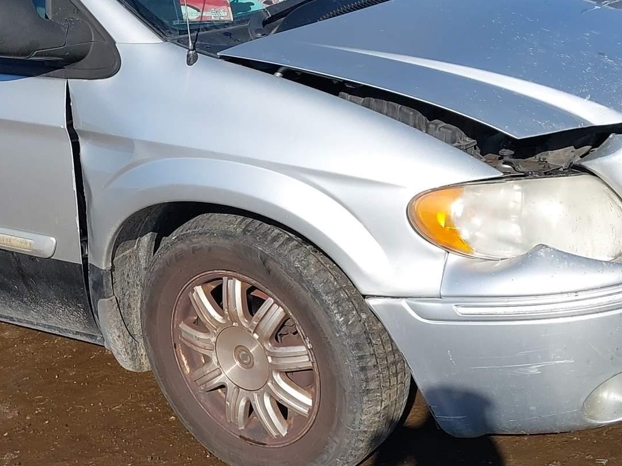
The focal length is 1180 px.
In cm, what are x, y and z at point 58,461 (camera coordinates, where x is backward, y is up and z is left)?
(-365, -71, 78)

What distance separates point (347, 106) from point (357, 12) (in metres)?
0.55

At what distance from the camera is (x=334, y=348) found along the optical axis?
299cm

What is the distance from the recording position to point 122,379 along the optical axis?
4138 millimetres

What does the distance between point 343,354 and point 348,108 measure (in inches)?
24.0

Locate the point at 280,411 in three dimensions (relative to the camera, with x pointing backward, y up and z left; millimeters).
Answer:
(-3266, -486, 86)

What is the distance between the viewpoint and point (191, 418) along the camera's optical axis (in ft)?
11.2

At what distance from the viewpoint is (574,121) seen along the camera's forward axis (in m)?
2.89

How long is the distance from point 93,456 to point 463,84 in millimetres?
1642

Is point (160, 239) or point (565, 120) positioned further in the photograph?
point (160, 239)

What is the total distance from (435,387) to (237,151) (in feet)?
2.48

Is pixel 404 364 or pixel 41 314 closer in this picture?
pixel 404 364

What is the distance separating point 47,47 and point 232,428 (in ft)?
3.86

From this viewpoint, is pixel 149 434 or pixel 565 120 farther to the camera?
pixel 149 434

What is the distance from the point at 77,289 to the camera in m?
3.50

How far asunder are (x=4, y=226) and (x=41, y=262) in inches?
6.5

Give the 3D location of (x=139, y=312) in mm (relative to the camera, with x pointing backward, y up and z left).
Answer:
(-3393, -230, 494)

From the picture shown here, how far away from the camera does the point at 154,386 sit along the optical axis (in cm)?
405

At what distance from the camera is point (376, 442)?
3140 millimetres

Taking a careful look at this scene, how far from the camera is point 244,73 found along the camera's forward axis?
3062 mm

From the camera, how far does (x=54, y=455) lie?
3684 mm
